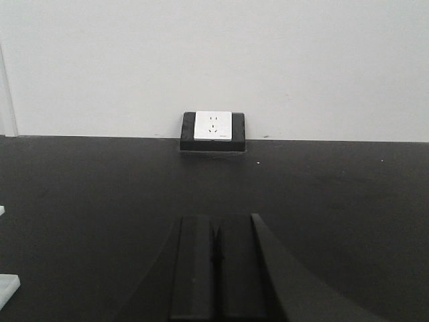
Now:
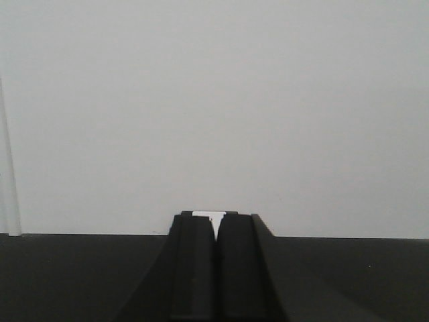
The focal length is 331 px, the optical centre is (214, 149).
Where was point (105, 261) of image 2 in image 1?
[105, 155]
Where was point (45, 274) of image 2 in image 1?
[42, 164]
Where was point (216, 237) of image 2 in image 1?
on the gripper
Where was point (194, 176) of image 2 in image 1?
[197, 74]
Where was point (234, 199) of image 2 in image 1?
[240, 100]
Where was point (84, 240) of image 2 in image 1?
[83, 140]
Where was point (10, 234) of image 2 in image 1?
[6, 135]
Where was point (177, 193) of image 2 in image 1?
[179, 93]
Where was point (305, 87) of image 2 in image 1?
out of view
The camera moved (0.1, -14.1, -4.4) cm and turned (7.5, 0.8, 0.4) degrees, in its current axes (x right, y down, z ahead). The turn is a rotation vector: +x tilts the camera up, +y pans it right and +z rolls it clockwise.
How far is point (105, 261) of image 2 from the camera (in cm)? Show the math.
In image 1: (105, 155)
Lens distortion: small
Without the rotation = (105, 155) rotated by (-7.5, -0.8, -0.4) degrees = (99, 200)
Disparity in y = 200 - 261 = -61 px
Pixels from centre = 200 - 149 = 51 px
Depth = (focal length × move down - pixels from centre × move ahead) / disparity = (331 × (-14.1) - 51 × (-4.4)) / (-61) = (-4667.1 - (-224.4)) / (-61) = -4442.7 / (-61) = 72.8 cm
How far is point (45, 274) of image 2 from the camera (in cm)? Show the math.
In image 1: (42, 164)
Lens distortion: small
Without the rotation = (42, 164) rotated by (-7.5, -0.8, -0.4) degrees = (34, 209)
Disparity in y = 209 - 274 = -65 px
Pixels from centre = 209 - 149 = 60 px
Depth = (focal length × move down - pixels from centre × move ahead) / disparity = (331 × (-14.1) - 60 × (-4.4)) / (-65) = (-4667.1 - (-264)) / (-65) = -4403.1 / (-65) = 67.7 cm
